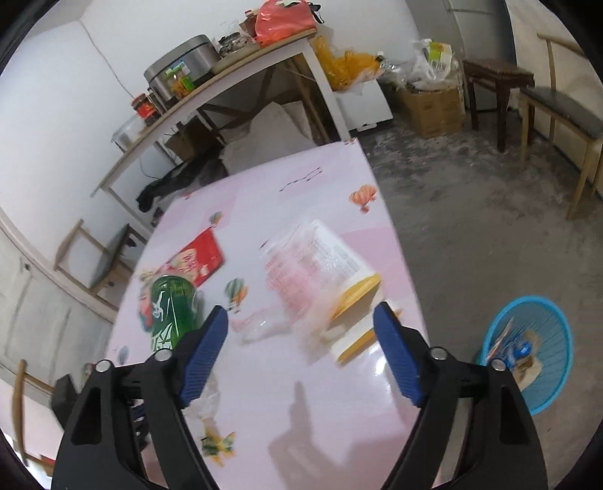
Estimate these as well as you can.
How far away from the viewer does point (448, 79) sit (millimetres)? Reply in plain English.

In this image, the depth of point (448, 79) is roughly 836 millimeters.

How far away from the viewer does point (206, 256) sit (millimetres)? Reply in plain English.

In this image, the depth of point (206, 256) is roughly 372 millimeters.

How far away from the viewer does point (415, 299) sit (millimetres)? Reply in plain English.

In this image, the depth of point (415, 299) is roughly 189 millimeters.

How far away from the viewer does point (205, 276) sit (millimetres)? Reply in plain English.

In this image, the depth of point (205, 276) is roughly 340 millimeters.

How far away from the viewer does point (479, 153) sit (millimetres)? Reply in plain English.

In this image, the depth of point (479, 153) is roughly 831 millimeters.

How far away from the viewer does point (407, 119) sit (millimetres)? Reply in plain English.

In this image, the depth of point (407, 119) is roughly 1164 millimeters.

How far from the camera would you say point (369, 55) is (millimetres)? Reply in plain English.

In camera coordinates, point (369, 55) has a depth of 1161 millimeters.

